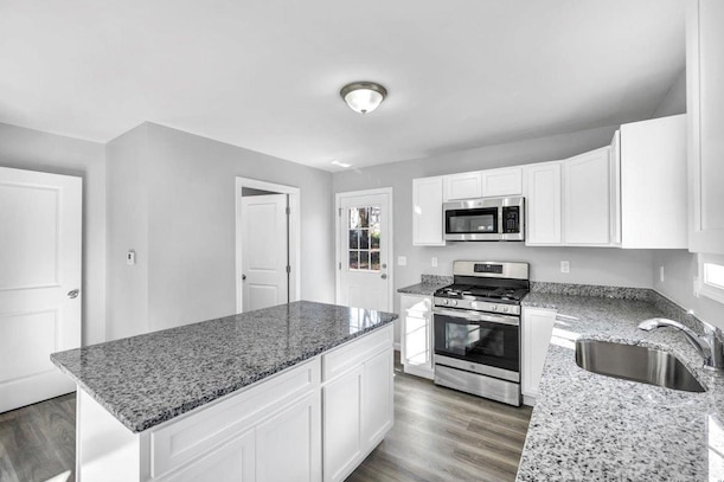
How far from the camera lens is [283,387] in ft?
4.91

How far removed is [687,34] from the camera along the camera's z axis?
855mm

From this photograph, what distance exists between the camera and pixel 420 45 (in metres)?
1.78

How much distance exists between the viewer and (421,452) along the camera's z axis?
2.27 metres

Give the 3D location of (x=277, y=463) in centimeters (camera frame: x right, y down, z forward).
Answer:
(-37, 97, 147)

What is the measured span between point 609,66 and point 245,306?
4494 mm

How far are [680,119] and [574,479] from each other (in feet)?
6.60

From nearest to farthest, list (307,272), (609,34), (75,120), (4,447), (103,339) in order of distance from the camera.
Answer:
(609,34)
(4,447)
(75,120)
(103,339)
(307,272)

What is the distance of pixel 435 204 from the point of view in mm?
3700

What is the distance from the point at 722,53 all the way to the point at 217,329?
2.22 meters

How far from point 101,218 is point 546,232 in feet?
14.3

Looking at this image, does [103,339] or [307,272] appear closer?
[103,339]

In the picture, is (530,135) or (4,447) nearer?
(4,447)

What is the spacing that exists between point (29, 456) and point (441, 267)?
379cm

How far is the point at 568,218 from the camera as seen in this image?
2.90 meters

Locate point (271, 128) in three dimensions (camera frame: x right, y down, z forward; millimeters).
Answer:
(-827, -1035, 3070)

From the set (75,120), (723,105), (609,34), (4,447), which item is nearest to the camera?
(723,105)

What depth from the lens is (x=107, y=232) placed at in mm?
3408

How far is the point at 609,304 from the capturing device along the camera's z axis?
108 inches

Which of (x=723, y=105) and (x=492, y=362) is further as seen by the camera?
(x=492, y=362)

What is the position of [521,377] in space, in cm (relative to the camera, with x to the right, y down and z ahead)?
(138, 118, 291)

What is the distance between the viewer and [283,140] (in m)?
3.43

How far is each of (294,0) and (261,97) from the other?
41.5 inches
